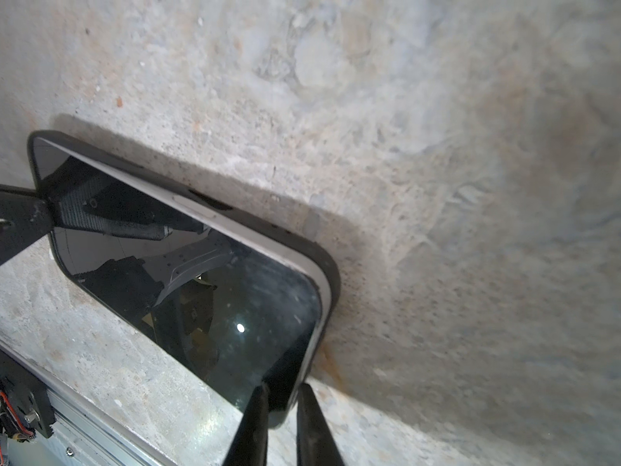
[request] From this vantage point, how far off is the surface at (244,74)? Tell me briefly.
[reply] The surface at (244,74) appears at a camera distance of 3.1 inches.
[request] From this vantage point, how far off is the surface at (350,205)? Tell me briefly.
[reply] The surface at (350,205) appears at a camera distance of 3.1 inches.
[request] From this vantage point, how far off is the surface at (159,149)? Tell me briefly.
[reply] The surface at (159,149) appears at a camera distance of 3.8 inches.
